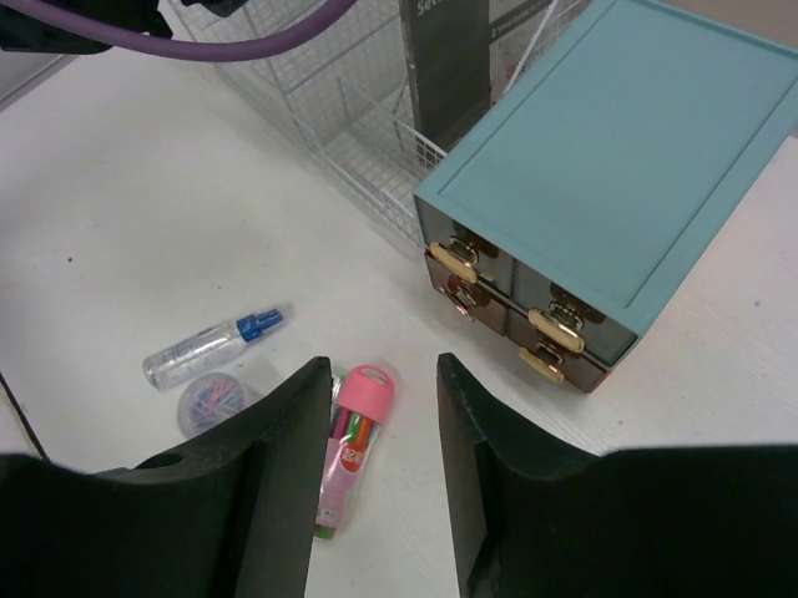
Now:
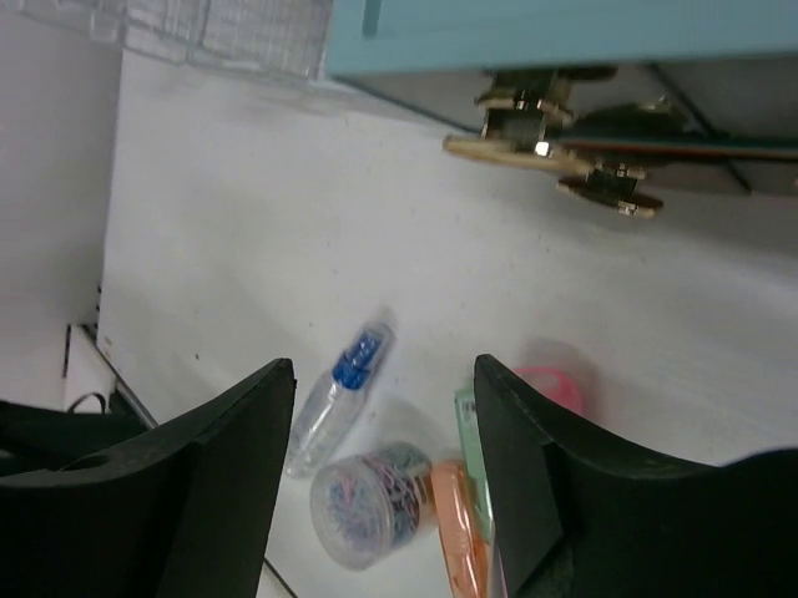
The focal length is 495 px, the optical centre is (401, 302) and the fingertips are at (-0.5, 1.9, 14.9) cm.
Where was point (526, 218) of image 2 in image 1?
[405, 298]
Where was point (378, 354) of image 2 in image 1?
[274, 327]
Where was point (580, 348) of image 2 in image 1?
[400, 372]
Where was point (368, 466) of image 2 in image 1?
[243, 386]
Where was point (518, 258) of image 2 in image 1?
[390, 315]
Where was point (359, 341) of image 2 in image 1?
[269, 313]
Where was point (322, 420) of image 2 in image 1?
[208, 347]
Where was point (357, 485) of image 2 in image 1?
[228, 394]
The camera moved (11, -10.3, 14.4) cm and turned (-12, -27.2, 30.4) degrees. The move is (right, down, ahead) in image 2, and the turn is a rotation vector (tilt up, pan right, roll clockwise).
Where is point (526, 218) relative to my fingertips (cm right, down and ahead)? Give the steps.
Match in image 1: (405, 298)
Lens distortion: small
Without the rotation = (405, 298) rotated by (12, 27.2, -30.4) degrees = (619, 119)
Parallax in y = 119 - 218 = -99 px
Pixels from centre = 119 - 302 = -183 px
Depth = (focal length · move down - pixels from centre · move ahead) / parallax = (495 · (-10.3) - (-183) · 14.4) / (-99) = (-5098.5 - (-2635.2)) / (-99) = -2463.3 / (-99) = 24.9 cm
Right of the camera = (x - centre x) · depth / focal length = (526 - 401) · 24.9 / 495 = 6.3 cm
Down from the camera = (y - centre y) · depth / focal length = (218 - 302) · 24.9 / 495 = -4.2 cm
Offset = (right, down, depth) - fingertips = (6.3, -4.2, 24.9) - (-0.5, 1.9, 14.9) = (6.8, -6.1, 10.0) cm
Between the fingers? no
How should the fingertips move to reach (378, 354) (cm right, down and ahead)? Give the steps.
Match in image 1: (274, 327)
Lens distortion: small
Without the rotation = (274, 327) rotated by (12, 27.2, -30.4) degrees = (506, 224)
Parallax in y = 224 - 354 = -130 px
Pixels from centre = 224 - 302 = -78 px
Depth = (focal length · move down - pixels from centre · move ahead) / parallax = (495 · (-10.3) - (-78) · 14.4) / (-130) = (-5098.5 - (-1123.2)) / (-130) = -3975.3 / (-130) = 30.6 cm
Right of the camera = (x - centre x) · depth / focal length = (378 - 401) · 30.6 / 495 = -1.4 cm
Down from the camera = (y - centre y) · depth / focal length = (354 - 302) · 30.6 / 495 = 3.2 cm
Offset = (right, down, depth) - fingertips = (-1.4, 3.2, 30.6) - (-0.5, 1.9, 14.9) = (-0.9, 1.3, 15.7) cm
Between the fingers? no
